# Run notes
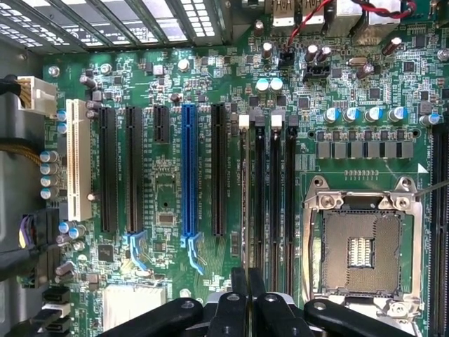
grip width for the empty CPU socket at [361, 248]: 4.7 centimetres.
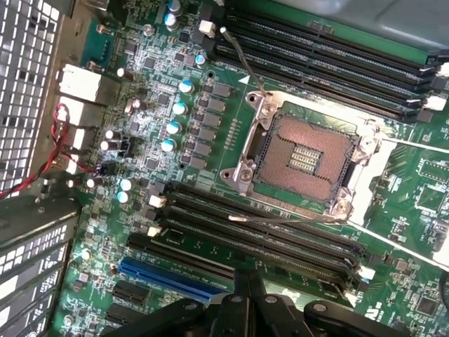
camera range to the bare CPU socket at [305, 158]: 19.2 centimetres.
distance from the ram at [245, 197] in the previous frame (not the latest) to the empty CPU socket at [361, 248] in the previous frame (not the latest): 8.6 centimetres.
